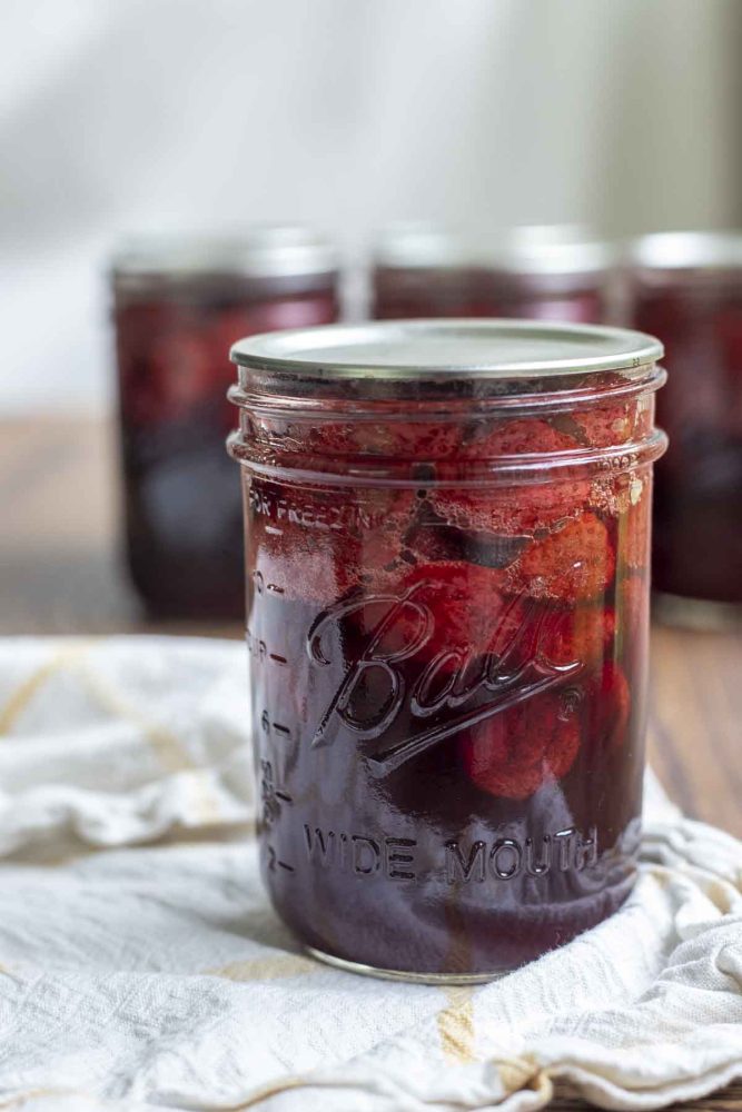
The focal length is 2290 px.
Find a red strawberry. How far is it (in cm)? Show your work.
Pixel: (522, 747)
Endpoints: (468, 774), (576, 720)
Size in the image = sqrt((576 - 468)**2 + (774 - 720)**2) = 121 px
True size ~ 2.3 cm
Distance from the camera = focal length * true size / size in the image = 2290 * 2.3 / 121 = 43.5 cm
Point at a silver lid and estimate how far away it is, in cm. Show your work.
Pixel: (446, 349)
Endpoints: (229, 356), (663, 349)
Size in the image = sqrt((663 - 229)**2 + (356 - 349)**2) = 434 px
True size ~ 8.7 cm
Distance from the camera = focal length * true size / size in the image = 2290 * 8.7 / 434 = 45.9 cm
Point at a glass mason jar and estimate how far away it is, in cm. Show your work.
Pixel: (448, 632)
Endpoints: (444, 979), (453, 320)
Size in the image = sqrt((453 - 444)**2 + (979 - 320)**2) = 659 px
True size ~ 12.7 cm
Distance from the camera = focal length * true size / size in the image = 2290 * 12.7 / 659 = 44.1 cm
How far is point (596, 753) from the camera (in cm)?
45.2
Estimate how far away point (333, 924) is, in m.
0.459
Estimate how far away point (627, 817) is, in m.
0.467
